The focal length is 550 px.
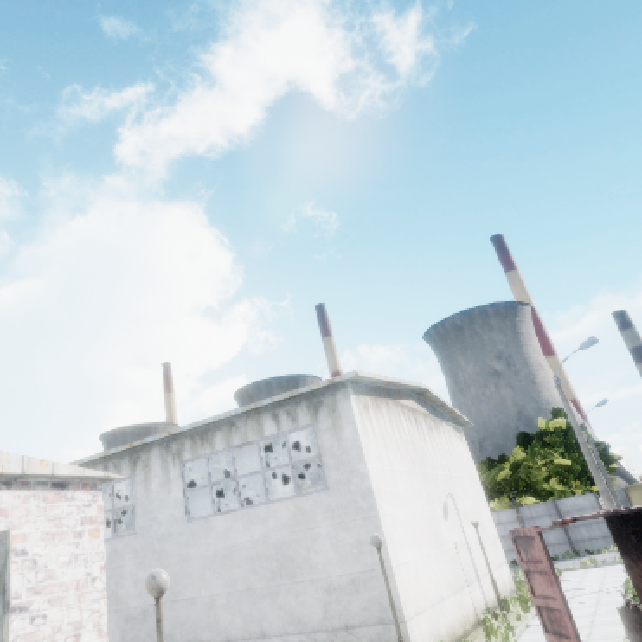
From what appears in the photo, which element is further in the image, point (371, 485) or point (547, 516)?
point (547, 516)

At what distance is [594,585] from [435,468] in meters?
9.58

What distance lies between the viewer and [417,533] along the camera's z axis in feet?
64.5

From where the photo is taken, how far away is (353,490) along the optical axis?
17590 mm

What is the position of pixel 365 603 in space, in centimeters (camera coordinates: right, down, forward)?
(108, 790, 1670)

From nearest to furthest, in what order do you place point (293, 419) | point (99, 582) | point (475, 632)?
point (99, 582)
point (293, 419)
point (475, 632)

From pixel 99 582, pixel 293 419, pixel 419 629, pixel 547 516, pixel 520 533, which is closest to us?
pixel 99 582

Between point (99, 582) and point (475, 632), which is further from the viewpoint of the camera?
point (475, 632)

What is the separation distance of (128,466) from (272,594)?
24.5 feet

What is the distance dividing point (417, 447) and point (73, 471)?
55.4 feet

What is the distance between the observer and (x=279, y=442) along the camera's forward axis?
3014 cm

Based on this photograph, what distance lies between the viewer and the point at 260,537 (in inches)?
727

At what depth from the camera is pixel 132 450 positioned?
70.7ft

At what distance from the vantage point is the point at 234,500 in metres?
37.4

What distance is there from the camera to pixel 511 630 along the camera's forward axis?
17.8 metres

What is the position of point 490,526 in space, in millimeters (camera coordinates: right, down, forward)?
(8063, 10161, 30095)

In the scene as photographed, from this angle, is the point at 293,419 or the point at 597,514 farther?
the point at 293,419

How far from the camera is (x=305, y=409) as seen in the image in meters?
18.9

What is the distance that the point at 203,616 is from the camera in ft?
61.1

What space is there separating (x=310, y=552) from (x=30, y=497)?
37.2 feet

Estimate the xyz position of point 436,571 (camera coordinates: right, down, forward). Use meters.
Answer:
(3.62, 8.31, 20.04)

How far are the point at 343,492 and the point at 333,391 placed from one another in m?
3.05

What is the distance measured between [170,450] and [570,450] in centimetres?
3956
